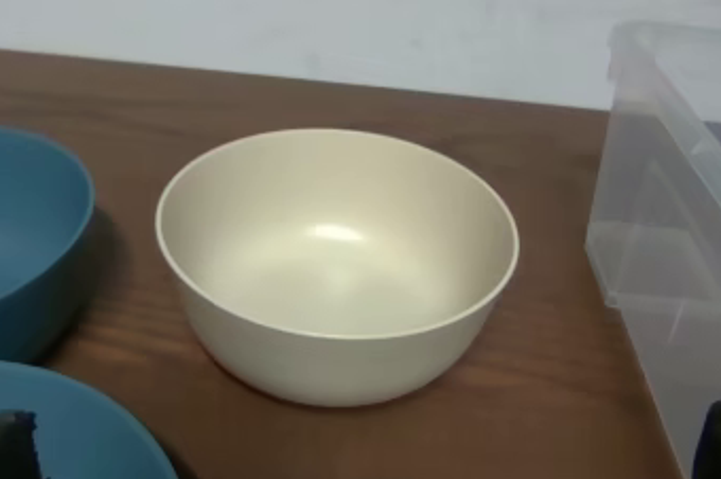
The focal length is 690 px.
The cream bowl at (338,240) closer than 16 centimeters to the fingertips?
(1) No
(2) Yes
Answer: (1)
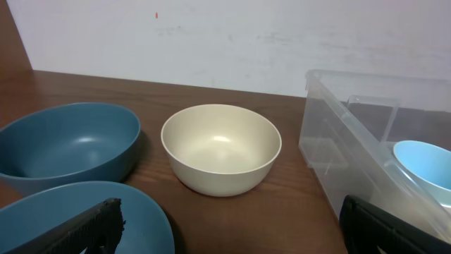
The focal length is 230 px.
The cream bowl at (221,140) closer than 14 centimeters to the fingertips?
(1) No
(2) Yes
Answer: (1)
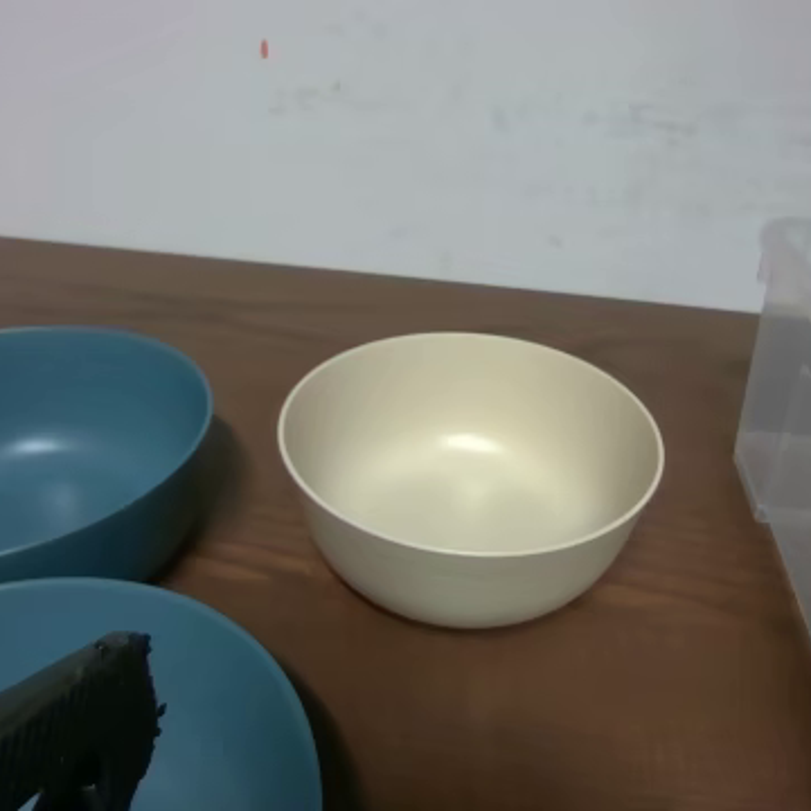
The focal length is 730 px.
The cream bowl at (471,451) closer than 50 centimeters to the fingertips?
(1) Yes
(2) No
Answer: (1)
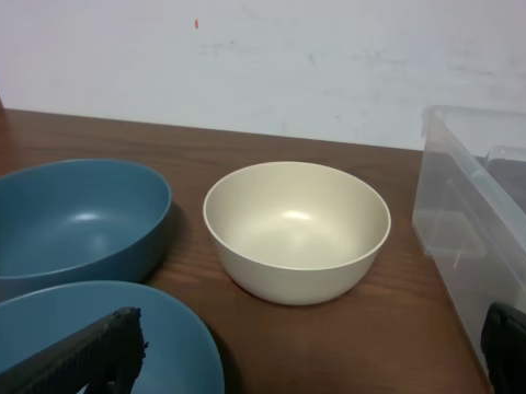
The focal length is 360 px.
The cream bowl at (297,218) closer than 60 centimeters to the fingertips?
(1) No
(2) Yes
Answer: (2)
